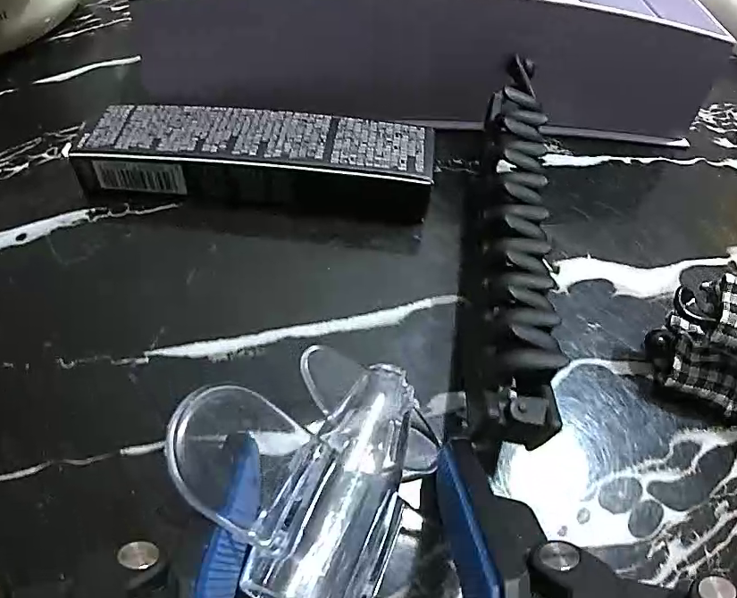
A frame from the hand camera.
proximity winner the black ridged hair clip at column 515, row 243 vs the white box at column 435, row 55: black ridged hair clip
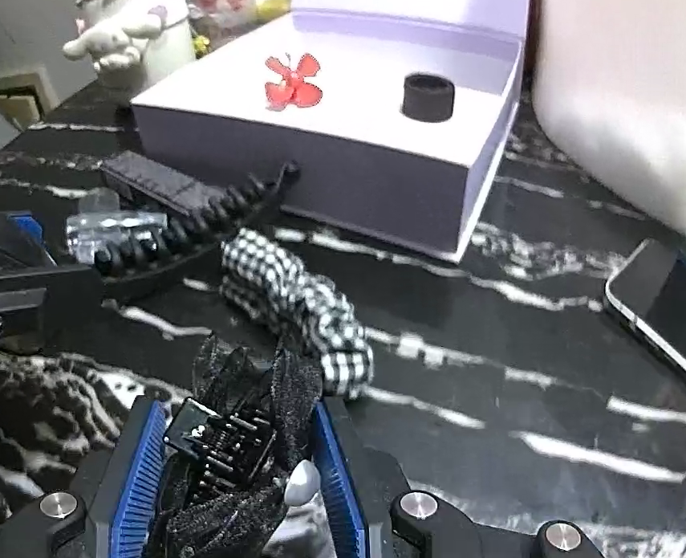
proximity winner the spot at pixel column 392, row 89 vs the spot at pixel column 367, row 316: spot at pixel column 367, row 316
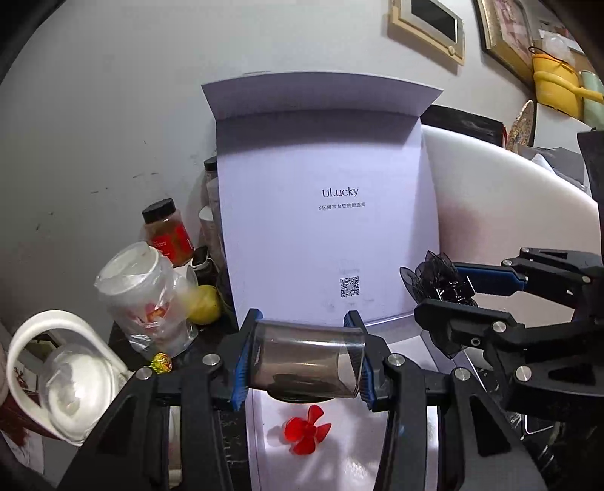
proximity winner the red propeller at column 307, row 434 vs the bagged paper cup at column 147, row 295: red propeller
